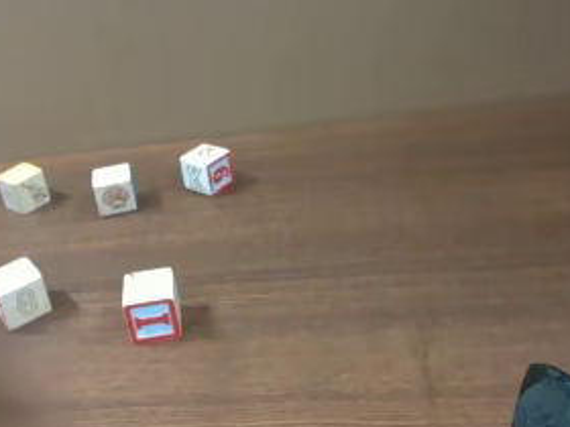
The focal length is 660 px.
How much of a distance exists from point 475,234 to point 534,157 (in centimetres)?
11.8

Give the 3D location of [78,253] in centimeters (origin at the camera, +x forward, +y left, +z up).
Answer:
(47.5, 15.2, -2.9)

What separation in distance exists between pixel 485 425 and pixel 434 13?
15.04 inches

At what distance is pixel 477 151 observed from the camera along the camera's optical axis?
0.550m

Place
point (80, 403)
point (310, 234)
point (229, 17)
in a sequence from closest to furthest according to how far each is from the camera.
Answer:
point (80, 403)
point (310, 234)
point (229, 17)

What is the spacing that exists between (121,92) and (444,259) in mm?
339

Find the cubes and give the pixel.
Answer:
[151, 306]

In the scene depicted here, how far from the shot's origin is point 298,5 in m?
0.576

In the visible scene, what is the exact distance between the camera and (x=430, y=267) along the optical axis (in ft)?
1.400

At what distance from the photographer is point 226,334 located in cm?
38.9

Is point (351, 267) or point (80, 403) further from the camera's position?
point (351, 267)

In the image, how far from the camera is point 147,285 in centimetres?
38.2

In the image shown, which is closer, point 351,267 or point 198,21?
point 351,267

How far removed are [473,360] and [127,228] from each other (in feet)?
0.863

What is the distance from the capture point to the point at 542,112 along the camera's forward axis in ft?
1.973

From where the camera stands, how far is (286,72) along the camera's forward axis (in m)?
0.607

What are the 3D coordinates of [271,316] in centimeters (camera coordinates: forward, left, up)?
(39.8, 0.9, -6.0)

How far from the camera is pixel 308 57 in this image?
1.972 ft
